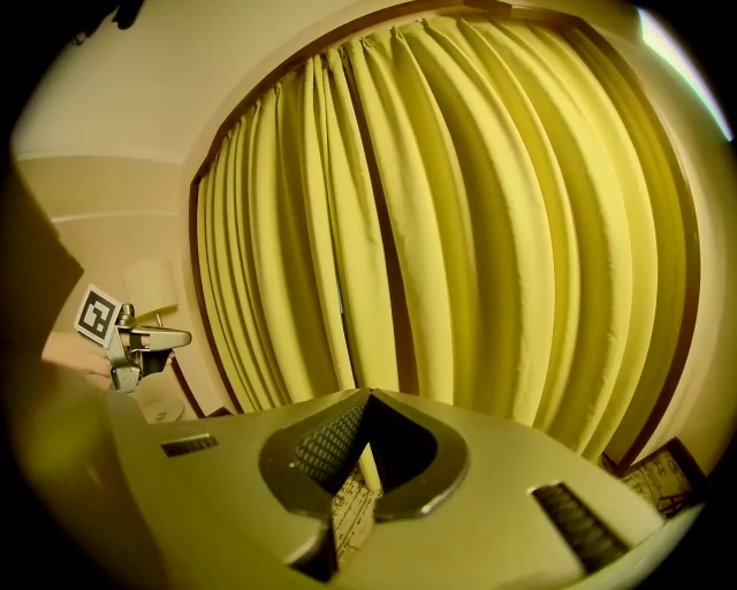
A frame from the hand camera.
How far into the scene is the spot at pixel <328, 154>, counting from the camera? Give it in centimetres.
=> 52.5 cm or so.
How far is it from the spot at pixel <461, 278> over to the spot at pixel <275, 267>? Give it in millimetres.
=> I'd say 742 mm.
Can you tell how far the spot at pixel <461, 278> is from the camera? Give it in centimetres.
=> Estimated at 49.8 cm.
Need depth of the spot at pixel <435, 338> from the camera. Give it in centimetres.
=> Around 49.9 cm.
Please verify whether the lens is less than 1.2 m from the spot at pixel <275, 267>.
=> Yep.
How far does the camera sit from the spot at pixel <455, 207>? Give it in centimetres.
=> About 46.5 cm.
